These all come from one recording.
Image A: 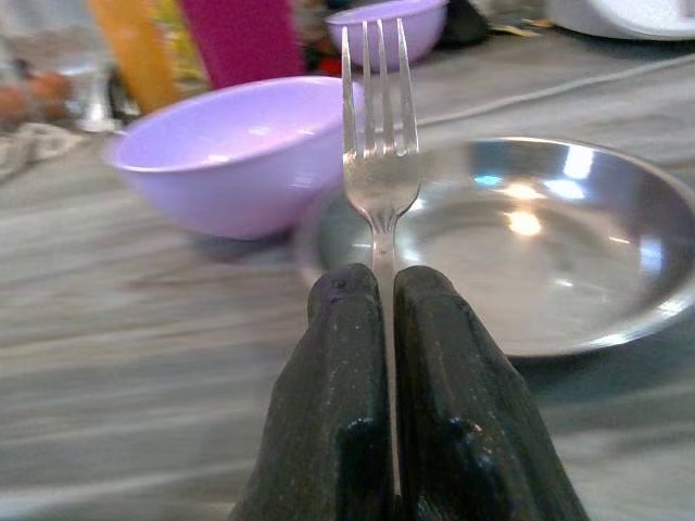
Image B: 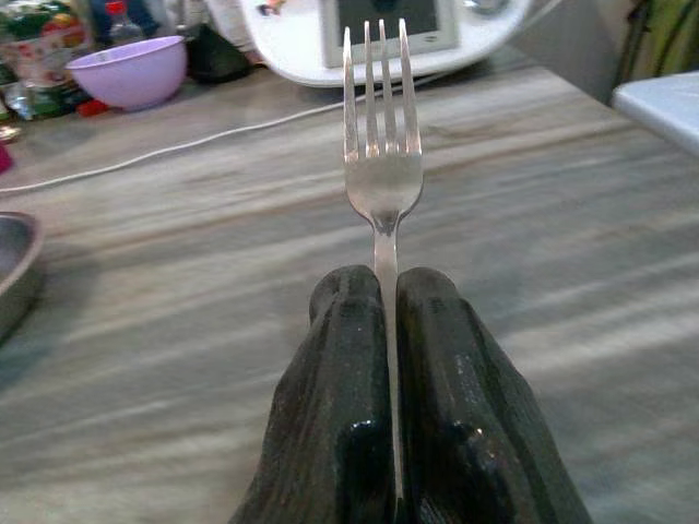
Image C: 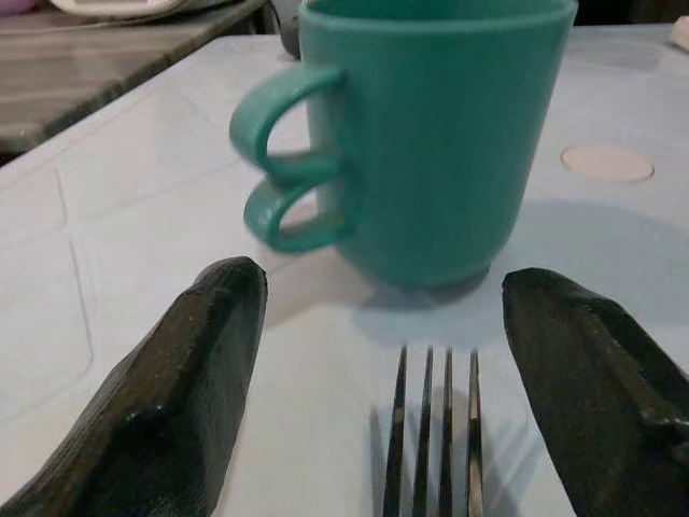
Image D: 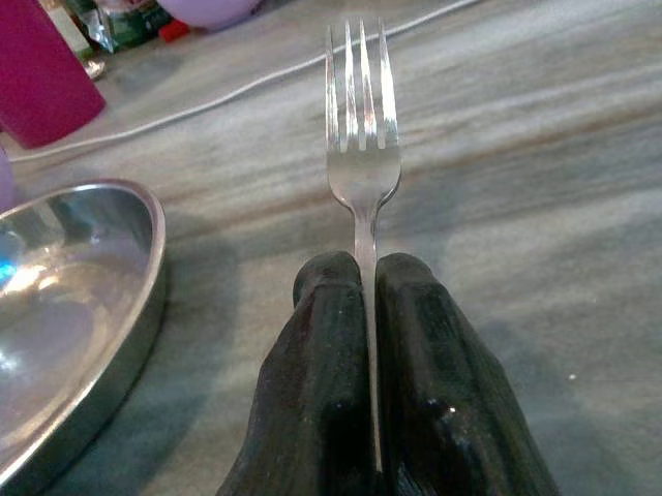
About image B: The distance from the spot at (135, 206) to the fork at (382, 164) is 235 mm.
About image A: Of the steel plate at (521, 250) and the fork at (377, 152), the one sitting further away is the steel plate.
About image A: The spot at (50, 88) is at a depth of 621 mm.
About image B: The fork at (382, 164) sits 135 mm from the camera.
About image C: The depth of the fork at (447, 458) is 120 mm.
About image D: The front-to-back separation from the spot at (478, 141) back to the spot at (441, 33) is 85 mm.
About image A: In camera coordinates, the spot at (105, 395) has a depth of 182 mm.
